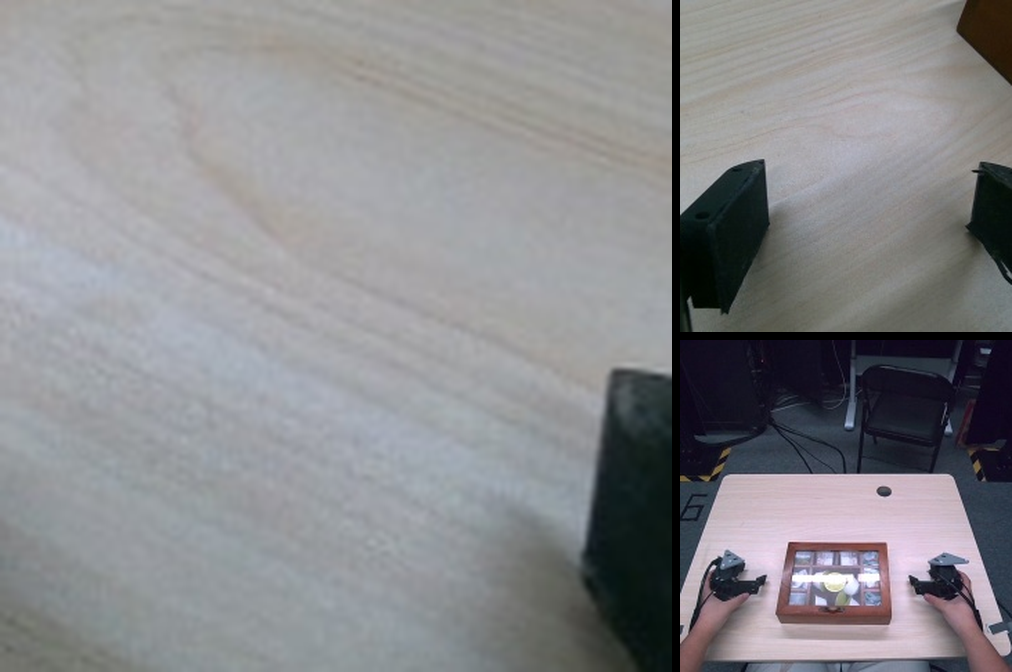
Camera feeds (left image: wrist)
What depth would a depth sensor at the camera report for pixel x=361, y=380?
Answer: ~117 millimeters
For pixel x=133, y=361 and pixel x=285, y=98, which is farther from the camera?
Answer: Pixel x=285, y=98
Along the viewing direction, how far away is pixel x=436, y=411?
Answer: ~116 millimeters
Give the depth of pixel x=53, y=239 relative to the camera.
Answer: ~121 millimeters
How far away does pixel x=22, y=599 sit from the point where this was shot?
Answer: ~99 millimeters
